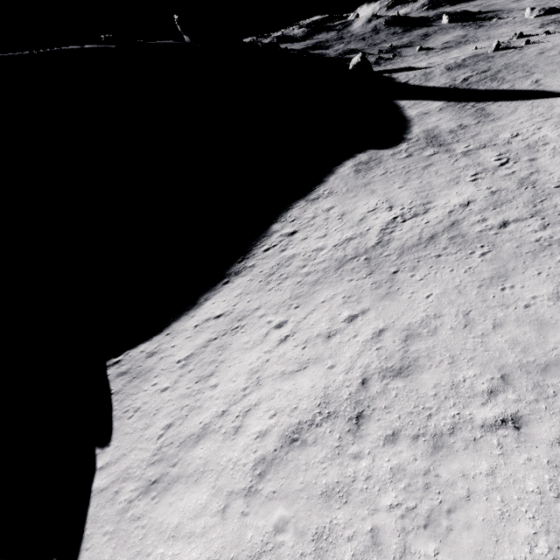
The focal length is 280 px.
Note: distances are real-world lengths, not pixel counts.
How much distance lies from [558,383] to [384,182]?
18116 mm

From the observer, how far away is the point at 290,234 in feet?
67.2

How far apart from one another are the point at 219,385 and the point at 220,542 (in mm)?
5262

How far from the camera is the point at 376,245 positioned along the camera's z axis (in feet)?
53.8

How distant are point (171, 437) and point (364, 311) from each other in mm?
9385

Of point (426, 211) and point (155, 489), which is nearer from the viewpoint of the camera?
point (155, 489)

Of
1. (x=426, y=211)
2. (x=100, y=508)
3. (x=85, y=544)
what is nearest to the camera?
(x=85, y=544)

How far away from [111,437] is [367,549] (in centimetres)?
1012

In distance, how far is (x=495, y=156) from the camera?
70.5 feet

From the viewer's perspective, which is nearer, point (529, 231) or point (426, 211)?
point (529, 231)

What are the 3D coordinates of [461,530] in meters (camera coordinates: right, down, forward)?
(4.11, 5.68, 6.34)

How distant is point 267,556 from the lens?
7.03 m

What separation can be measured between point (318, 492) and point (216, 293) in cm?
1211

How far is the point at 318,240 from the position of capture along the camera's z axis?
744 inches

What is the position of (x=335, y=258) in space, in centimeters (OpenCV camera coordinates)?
(331, -128, 1666)

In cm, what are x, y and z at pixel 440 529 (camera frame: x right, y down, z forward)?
(370, 576, 646)

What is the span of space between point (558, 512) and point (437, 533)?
257 centimetres

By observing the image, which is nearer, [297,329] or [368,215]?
[297,329]

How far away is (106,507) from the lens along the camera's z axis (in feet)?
30.1

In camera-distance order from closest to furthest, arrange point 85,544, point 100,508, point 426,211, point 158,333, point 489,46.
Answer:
point 85,544, point 100,508, point 158,333, point 426,211, point 489,46

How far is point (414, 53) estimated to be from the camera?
232 feet

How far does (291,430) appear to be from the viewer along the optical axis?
9.46 metres

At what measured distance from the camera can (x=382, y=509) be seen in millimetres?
7094
